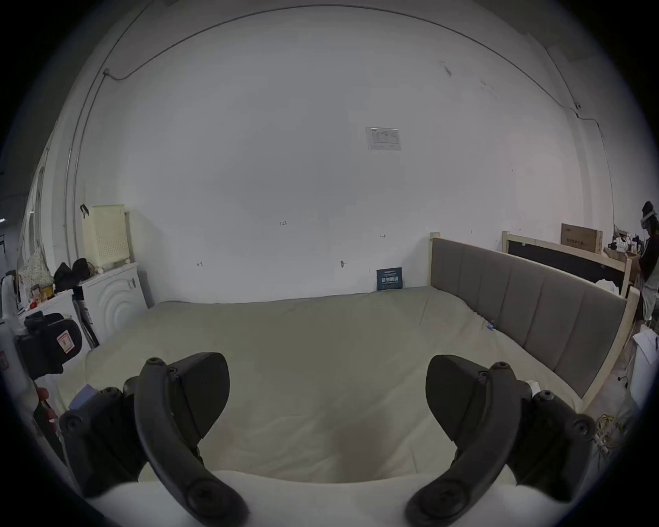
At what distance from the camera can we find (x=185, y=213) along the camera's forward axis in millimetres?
1082

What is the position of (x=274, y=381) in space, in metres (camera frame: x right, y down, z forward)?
(-0.168, 0.358, 0.512)

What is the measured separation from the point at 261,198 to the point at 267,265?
0.417 metres

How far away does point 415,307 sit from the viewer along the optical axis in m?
0.888

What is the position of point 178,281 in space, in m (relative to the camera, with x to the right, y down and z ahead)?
(-1.128, 0.134, 1.176)

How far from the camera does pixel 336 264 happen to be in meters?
1.209

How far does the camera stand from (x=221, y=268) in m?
1.174

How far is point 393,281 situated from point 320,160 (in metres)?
0.901

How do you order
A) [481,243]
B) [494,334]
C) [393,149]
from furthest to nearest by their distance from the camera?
1. [481,243]
2. [393,149]
3. [494,334]

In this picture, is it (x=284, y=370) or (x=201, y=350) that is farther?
(x=201, y=350)

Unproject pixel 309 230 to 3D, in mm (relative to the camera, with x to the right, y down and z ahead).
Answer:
(-124, -204, 1156)

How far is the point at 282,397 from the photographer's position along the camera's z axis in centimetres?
44.9

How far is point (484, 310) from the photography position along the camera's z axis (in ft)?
2.098

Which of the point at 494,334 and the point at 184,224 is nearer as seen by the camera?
the point at 494,334

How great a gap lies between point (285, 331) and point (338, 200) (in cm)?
78.6

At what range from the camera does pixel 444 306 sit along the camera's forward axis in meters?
0.819

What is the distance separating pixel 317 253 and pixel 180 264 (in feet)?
3.332

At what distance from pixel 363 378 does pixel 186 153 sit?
1649 mm

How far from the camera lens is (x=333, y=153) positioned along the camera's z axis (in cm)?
106.1

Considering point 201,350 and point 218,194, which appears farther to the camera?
point 218,194

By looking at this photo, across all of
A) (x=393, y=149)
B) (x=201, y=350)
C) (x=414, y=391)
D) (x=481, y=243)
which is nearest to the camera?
(x=414, y=391)

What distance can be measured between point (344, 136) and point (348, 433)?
1.370 m

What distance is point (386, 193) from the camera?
113.0cm
